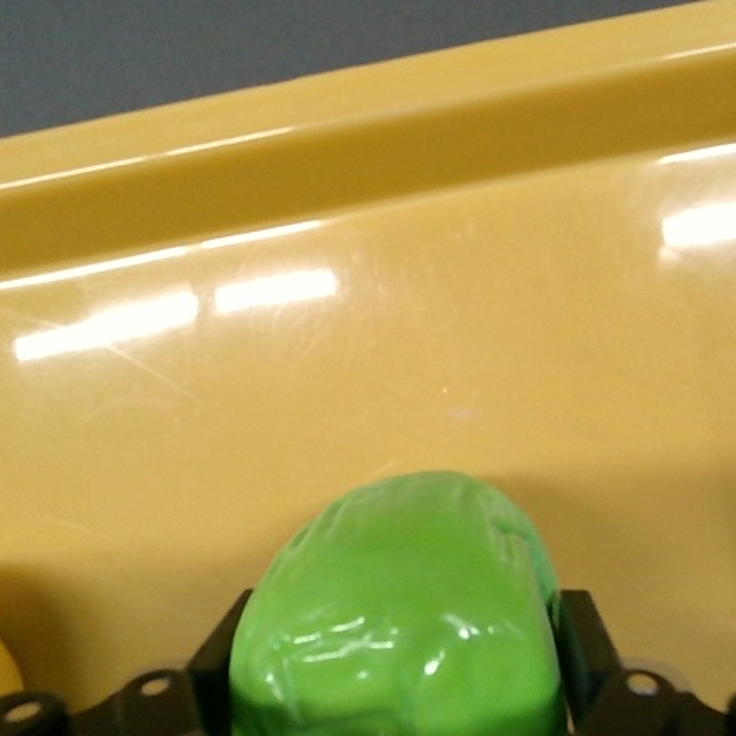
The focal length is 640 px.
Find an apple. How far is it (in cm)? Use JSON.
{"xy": [401, 627], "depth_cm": 10.4}
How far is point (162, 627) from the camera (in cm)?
19.3
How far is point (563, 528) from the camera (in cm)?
18.7
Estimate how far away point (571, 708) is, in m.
0.125
